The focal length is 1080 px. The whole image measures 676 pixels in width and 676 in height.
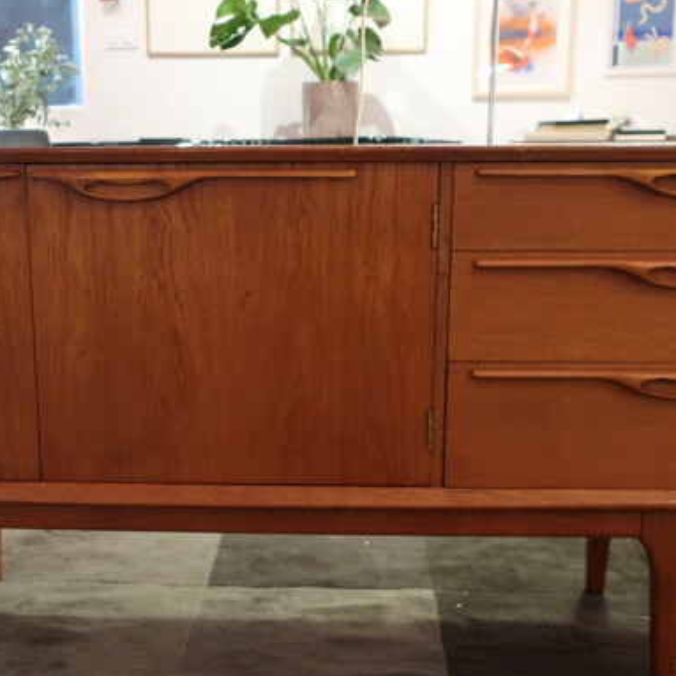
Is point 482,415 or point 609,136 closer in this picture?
point 482,415

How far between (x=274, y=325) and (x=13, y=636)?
33.3 inches

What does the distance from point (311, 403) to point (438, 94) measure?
3605mm

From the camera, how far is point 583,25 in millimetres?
4853

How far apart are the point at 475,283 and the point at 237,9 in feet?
5.24

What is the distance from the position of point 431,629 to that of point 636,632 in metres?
0.38

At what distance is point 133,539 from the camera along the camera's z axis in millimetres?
2470

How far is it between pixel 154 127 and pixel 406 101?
119cm

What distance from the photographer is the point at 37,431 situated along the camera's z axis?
163 centimetres

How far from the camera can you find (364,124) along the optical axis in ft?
16.4

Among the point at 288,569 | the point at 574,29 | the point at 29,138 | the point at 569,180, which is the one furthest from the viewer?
the point at 574,29

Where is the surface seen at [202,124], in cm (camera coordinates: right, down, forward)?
(-64, -100, 508)

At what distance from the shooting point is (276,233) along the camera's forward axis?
1.56 metres

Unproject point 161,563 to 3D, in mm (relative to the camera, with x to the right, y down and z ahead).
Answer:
(-386, 495, 2318)

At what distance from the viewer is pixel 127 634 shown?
6.44 ft

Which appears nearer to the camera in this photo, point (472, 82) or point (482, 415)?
point (482, 415)

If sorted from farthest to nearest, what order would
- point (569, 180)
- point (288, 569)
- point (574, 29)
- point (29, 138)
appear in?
point (574, 29)
point (288, 569)
point (29, 138)
point (569, 180)

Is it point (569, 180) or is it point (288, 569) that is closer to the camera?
point (569, 180)

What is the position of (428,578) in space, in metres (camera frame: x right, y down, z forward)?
(0.19, 0.51, 2.26)

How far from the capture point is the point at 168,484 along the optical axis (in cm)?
164

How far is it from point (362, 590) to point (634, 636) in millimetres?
531

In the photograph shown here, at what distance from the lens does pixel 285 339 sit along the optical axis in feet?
5.22

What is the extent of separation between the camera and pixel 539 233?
155cm
